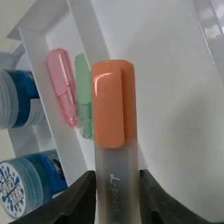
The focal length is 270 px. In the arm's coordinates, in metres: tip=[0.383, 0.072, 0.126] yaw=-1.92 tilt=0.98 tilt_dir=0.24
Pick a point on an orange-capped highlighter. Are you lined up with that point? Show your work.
Orange-capped highlighter: at (114, 173)
Going straight down, the gripper lands at: (191, 154)
Error right in the image ≈ 0.011 m (measured parallel to the ground, though from here the point appears left of the landing spot)
Error up in the image ≈ 0.005 m (measured parallel to the ground, though from here the point appears below the landing spot)
Image right, in the arm's axes = (cos(yaw), sin(yaw)) = (cos(-1.92), sin(-1.92)) = (-0.342, -0.940)
Image up, in the arm's axes = (-sin(yaw), cos(yaw)) = (0.940, -0.342)
Move = error right * image right + error up * image up = 0.011 * (-0.342, -0.940) + 0.005 * (0.940, -0.342) = (0.001, -0.012) m
Target = tip + move = (0.383, 0.072) + (0.001, -0.012) = (0.384, 0.060) m
Length of the move = sqrt(0.001^2 + (-0.012)^2) = 0.012 m
Lined up (within 0.02 m)? 0.012 < 0.02, so yes
